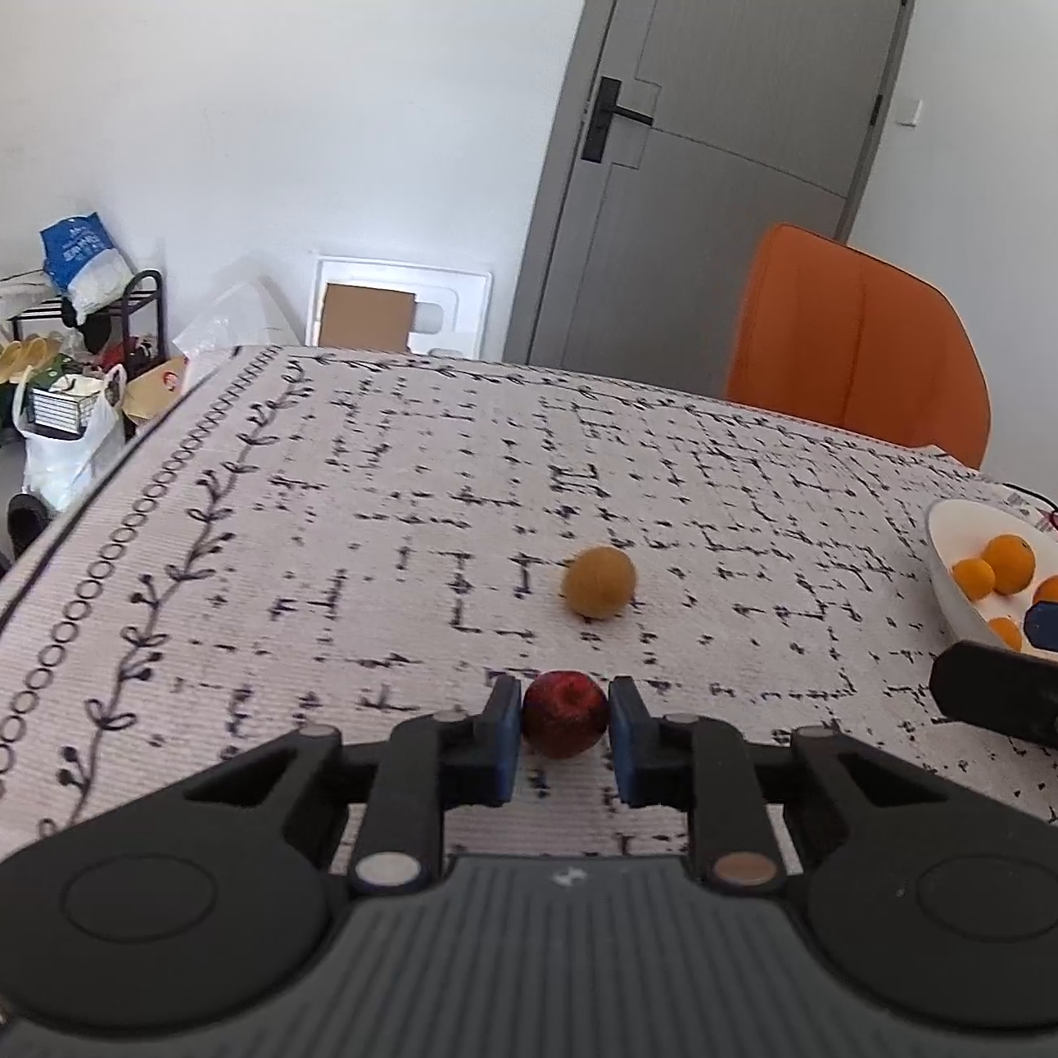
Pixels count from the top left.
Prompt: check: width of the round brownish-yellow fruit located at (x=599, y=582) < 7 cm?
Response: yes

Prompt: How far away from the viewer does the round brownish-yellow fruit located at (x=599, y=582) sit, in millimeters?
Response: 213 mm

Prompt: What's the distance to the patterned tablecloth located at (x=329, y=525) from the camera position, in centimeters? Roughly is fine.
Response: 23 cm

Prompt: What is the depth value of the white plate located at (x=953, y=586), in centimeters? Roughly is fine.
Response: 24 cm

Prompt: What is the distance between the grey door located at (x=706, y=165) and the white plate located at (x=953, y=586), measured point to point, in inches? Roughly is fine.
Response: 59 in

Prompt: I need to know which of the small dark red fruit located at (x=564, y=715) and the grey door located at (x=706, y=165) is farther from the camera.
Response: the grey door

